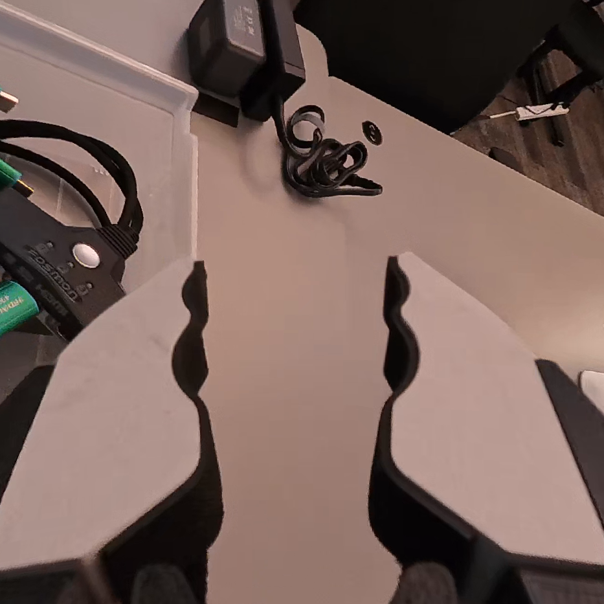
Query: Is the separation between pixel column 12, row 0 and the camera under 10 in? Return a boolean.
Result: false
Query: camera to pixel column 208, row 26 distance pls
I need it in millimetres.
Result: 447
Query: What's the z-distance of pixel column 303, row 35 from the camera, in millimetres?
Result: 586
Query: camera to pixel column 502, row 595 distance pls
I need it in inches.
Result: 2.5
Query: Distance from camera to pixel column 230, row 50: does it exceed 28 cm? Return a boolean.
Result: true
